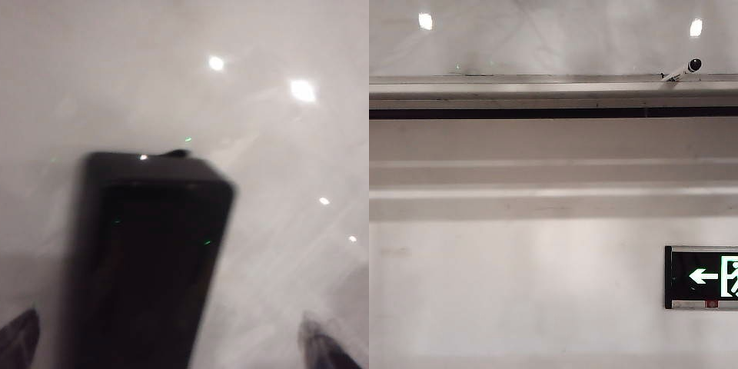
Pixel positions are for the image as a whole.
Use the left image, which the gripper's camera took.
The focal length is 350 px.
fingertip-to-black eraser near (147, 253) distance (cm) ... 3
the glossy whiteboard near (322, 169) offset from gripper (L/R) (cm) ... right: 7
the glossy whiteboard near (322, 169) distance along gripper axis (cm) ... 9
